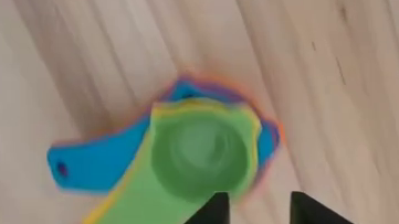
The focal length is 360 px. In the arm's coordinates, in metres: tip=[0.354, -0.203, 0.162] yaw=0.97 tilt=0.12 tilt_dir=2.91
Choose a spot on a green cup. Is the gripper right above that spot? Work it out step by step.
Green cup: at (200, 153)
Going straight down, the gripper lands at: (255, 136)
Offset right in the image ~ -0.031 m
Offset up in the image ~ -0.011 m
Image right, in the arm's axes = (cos(yaw), sin(yaw)) = (cos(0.97), sin(0.97)) = (0.565, 0.825)
Image up, in the arm's axes = (-sin(yaw), cos(yaw)) = (-0.825, 0.565)
Move = offset right * image right + offset up * image up = -0.031 * (0.565, 0.825) + (-0.011) * (-0.825, 0.565) = (-0.008, -0.032) m
Target = tip + move = (0.354, -0.203) + (-0.008, -0.032) = (0.346, -0.235) m
Distance to move = sqrt((-0.008)**2 + (-0.032)**2) = 0.033 m
Lined up (within 0.02 m)? 0.033 >= 0.02, so no
